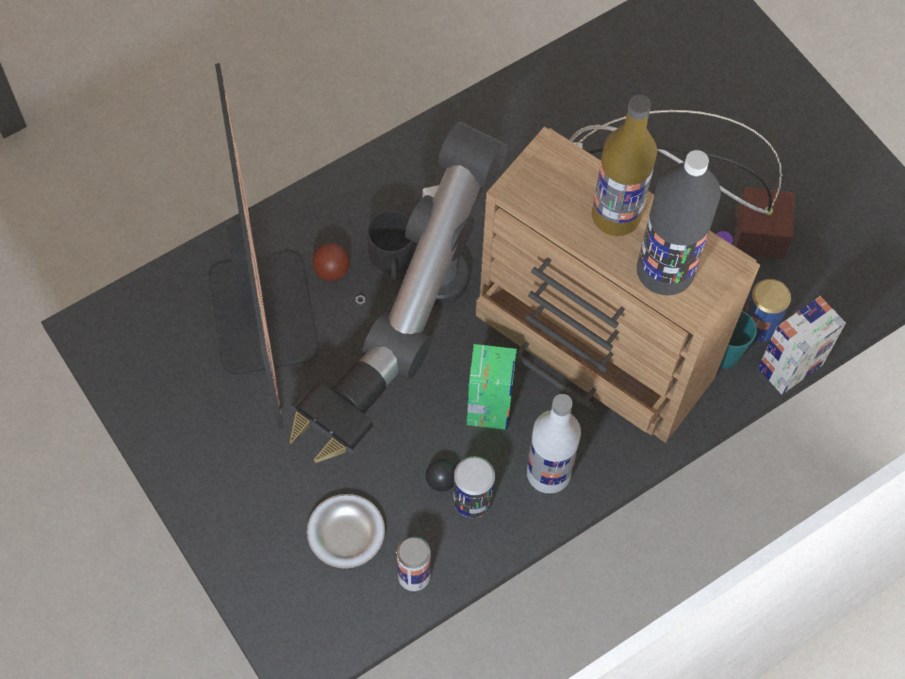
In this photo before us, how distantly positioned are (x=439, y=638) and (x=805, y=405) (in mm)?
1013

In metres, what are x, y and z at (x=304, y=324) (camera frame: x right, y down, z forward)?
(-0.262, -0.026, 2.797)

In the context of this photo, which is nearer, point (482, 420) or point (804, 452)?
point (482, 420)

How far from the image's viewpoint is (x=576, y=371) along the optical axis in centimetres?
261.3

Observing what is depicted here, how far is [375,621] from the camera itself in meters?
2.580

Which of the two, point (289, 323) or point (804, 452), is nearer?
point (289, 323)

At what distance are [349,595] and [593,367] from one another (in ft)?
1.825

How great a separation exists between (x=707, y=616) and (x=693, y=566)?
53.89 inches

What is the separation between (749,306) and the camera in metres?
2.735

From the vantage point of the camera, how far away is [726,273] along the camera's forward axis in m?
2.384

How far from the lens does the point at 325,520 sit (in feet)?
8.676

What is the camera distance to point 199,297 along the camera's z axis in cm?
282.8

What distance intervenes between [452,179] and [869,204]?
2.718 ft

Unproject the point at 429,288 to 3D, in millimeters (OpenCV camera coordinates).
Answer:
(-38, -85, 2634)

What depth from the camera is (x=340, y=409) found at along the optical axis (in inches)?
101.60

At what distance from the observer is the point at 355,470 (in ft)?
8.832

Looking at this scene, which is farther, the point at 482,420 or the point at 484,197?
the point at 484,197
